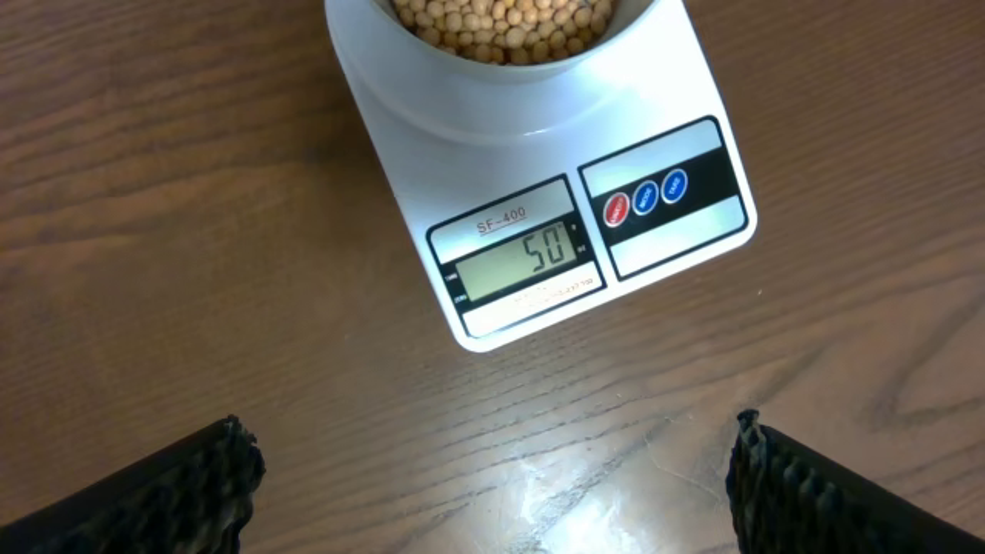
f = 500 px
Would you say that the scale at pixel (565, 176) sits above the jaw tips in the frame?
Yes
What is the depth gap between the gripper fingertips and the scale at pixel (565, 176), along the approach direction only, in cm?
Roughly 14.9 cm
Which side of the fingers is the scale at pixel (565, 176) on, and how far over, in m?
Right by 0.031 m
